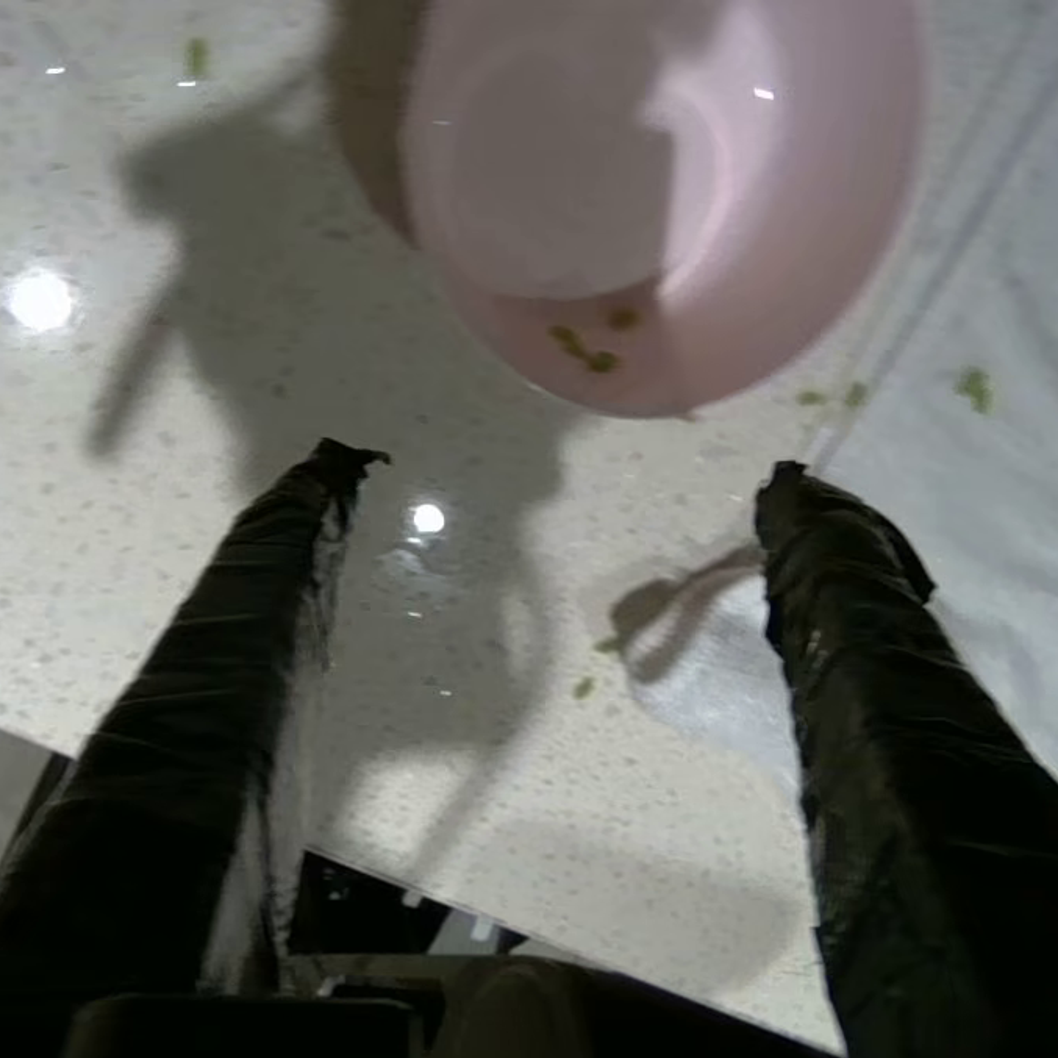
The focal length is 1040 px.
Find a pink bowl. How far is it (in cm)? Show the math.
Position in the image: (664, 142)
Edges: (411, 208), (900, 208)
Span in the image = 900 - 411 = 489 px
Physical span ~ 11.1 cm
Distance = focal length * physical span / span in the image = 1040 * 11.1 / 489 = 23.6 cm
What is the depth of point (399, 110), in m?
0.233
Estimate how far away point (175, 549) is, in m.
0.263
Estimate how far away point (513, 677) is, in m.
0.310
